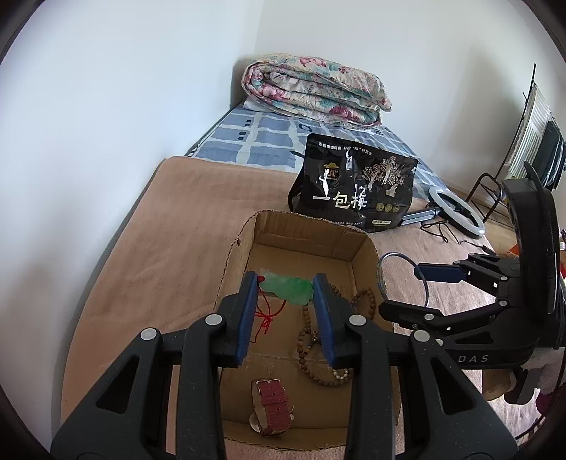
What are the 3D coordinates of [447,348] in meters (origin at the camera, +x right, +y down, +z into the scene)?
(0.093, 0.071, 0.082)

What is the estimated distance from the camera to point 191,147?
22.22 inches

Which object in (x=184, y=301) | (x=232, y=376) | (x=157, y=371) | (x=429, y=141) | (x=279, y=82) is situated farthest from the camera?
(x=429, y=141)

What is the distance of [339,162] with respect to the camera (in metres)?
0.331

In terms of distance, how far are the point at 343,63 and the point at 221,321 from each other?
1.581 meters

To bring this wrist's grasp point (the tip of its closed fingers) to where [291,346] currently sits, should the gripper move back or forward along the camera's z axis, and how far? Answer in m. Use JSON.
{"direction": "forward", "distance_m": 0.081}

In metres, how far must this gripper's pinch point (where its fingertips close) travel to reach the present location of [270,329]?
0.127

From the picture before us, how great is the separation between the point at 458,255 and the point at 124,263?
2.172ft

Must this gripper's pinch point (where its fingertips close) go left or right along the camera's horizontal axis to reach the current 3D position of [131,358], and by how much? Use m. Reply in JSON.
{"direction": "left", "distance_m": 0.051}

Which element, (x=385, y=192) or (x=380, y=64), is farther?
(x=380, y=64)

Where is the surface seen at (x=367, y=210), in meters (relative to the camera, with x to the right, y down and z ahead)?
(0.150, -0.022, 0.373)

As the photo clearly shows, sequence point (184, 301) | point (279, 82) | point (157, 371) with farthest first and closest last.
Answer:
point (279, 82) → point (184, 301) → point (157, 371)

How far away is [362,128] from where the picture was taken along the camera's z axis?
1.011 m

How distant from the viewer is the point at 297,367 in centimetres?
19.4

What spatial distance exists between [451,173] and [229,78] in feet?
6.732

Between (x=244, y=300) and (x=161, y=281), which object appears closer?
(x=244, y=300)

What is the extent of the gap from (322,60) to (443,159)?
4.866ft

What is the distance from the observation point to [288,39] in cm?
103.0

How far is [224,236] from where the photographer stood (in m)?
0.319

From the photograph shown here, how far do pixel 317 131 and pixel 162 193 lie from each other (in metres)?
0.701

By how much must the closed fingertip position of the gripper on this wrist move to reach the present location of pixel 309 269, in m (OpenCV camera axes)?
(0.036, 0.030, 0.166)

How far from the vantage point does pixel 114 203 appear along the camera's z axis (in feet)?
0.887

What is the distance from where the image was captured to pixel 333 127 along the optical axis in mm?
959

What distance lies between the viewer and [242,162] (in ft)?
1.715

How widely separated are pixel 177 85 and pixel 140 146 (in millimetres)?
186

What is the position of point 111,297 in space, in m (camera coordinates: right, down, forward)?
(-0.215, 0.093, 0.199)

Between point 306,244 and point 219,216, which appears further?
point 219,216
